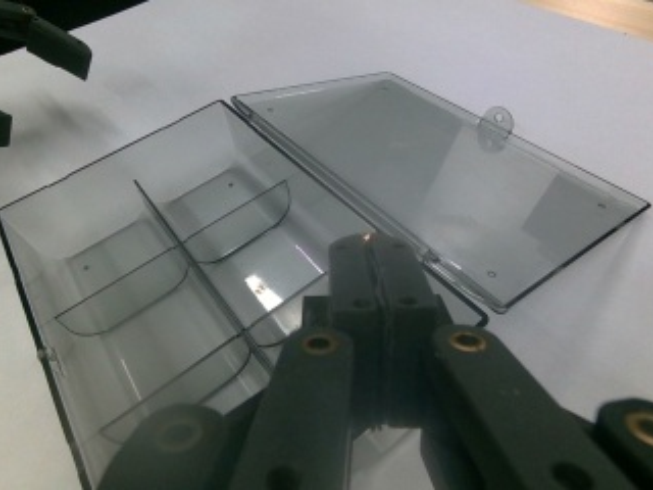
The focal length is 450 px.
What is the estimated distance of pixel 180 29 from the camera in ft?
1.353

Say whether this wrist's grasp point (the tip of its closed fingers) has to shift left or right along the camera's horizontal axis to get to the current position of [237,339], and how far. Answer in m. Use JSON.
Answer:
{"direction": "left", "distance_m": 0.047}

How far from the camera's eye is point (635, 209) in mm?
212

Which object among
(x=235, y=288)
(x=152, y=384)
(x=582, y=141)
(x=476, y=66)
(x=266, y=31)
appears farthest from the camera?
(x=266, y=31)

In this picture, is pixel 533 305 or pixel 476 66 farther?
pixel 476 66

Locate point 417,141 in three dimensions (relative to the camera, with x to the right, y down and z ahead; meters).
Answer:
(0.054, -0.061, 0.264)

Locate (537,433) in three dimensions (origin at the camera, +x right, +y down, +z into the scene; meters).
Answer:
(0.024, 0.022, 0.051)

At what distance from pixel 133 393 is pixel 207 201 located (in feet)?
0.368

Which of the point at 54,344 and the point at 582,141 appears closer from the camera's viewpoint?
the point at 54,344

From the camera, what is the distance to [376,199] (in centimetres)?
23.9

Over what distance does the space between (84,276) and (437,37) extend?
0.967 ft

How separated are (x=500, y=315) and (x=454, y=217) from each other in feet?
0.192

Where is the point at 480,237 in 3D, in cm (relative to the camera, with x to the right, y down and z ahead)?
(7.5, -0.3, 21.4)

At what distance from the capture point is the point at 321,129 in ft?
0.929

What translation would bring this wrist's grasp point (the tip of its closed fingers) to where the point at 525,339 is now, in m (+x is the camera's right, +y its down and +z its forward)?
(0.071, 0.032, 0.067)

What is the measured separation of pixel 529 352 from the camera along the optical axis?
0.175m

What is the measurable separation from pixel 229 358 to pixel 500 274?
0.125 m

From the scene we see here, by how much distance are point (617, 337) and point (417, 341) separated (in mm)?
140

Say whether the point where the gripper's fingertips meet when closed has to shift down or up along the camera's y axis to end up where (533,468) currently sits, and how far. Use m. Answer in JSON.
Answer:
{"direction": "down", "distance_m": 0.017}

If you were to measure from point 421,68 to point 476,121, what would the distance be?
71mm

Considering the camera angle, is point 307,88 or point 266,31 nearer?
point 307,88

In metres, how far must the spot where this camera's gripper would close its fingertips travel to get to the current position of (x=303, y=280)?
0.100

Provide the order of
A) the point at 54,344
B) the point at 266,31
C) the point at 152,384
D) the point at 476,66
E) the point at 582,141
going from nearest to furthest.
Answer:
the point at 54,344 < the point at 152,384 < the point at 582,141 < the point at 476,66 < the point at 266,31

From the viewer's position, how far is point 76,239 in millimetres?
233

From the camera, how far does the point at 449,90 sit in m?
0.294

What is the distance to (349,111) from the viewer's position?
0.958ft

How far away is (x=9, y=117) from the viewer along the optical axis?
22.9 centimetres
